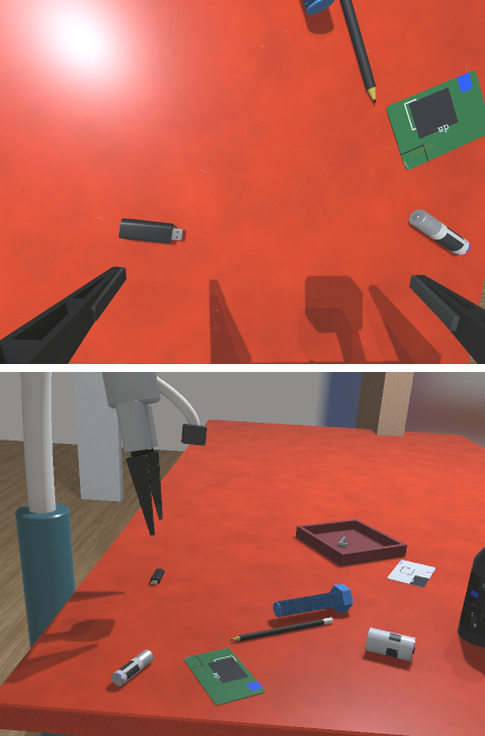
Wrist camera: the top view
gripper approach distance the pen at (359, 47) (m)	0.127
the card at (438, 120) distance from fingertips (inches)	8.2
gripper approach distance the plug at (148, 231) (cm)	7.7
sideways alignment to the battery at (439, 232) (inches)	right: 5.6
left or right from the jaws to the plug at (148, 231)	left
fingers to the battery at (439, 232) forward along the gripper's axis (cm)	10.7
